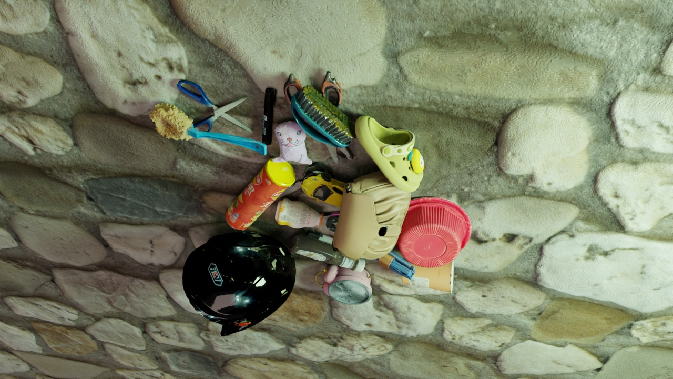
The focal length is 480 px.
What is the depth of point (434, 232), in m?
1.056
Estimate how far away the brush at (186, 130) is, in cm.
97.0
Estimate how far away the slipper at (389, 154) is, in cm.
92.4
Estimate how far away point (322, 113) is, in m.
0.873
